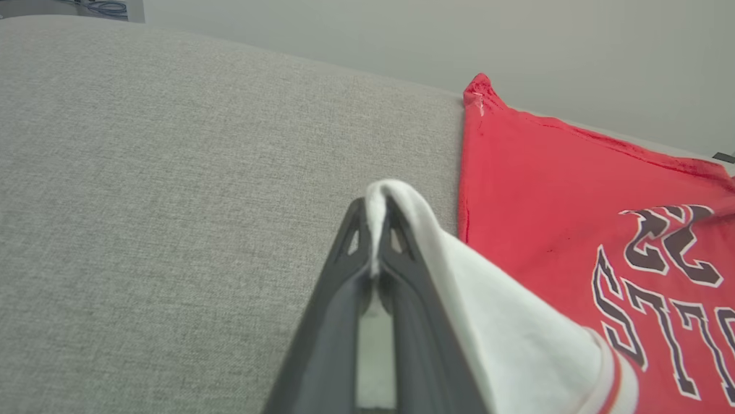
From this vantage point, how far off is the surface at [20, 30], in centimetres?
28
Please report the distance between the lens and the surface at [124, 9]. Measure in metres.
1.08
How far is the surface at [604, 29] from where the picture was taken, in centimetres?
55
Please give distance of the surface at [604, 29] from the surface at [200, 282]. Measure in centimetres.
68
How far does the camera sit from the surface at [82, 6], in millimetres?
1037
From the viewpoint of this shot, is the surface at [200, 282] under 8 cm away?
no
